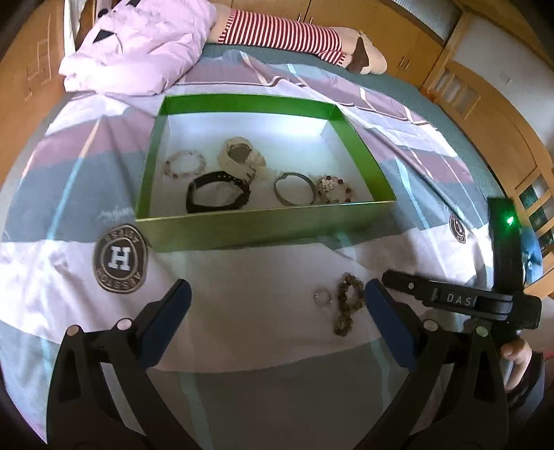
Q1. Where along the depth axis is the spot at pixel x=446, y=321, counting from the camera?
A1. roughly 23 centimetres

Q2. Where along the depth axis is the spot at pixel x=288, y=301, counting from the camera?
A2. roughly 21 centimetres

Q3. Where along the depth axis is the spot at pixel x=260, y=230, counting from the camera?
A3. roughly 21 centimetres

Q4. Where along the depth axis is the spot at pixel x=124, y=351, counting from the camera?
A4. roughly 5 centimetres

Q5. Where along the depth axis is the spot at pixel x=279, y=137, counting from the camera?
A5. roughly 34 centimetres

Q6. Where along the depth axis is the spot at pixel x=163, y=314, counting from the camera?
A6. roughly 8 centimetres

